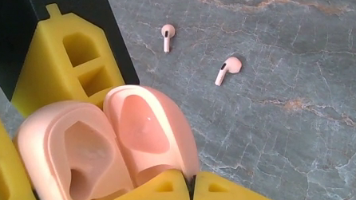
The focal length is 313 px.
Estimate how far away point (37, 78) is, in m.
0.101
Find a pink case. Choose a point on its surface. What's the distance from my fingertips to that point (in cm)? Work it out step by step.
Where the fingertips would meet: at (195, 187), depth ≈ 9.3 cm
Pink case: at (83, 161), depth ≈ 8.1 cm
Ahead = object depth - fingertip depth = 8.1 - 9.3 = -1.2 cm
Right of the fingertips ≈ -2.9 cm
Down from the fingertips ≈ -1.1 cm
Total distance = √(ahead² + right² + down²) = √((-1.2)² + (-2.9)² + (-1.1)²) = 3.3 cm
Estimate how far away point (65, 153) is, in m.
0.076
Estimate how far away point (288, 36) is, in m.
0.303
